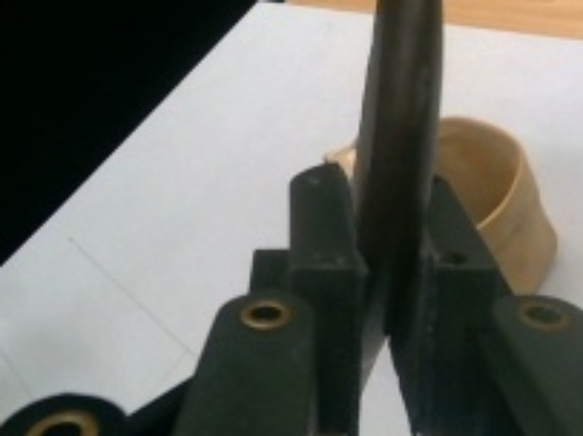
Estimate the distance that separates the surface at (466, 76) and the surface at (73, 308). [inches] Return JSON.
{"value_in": 13.1}

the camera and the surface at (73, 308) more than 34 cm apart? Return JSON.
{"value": true}

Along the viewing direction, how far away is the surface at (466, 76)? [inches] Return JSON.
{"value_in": 16.5}

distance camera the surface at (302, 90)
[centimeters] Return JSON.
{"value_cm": 50.3}

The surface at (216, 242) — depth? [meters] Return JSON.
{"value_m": 0.444}

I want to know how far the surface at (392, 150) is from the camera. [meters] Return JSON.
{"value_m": 0.080}

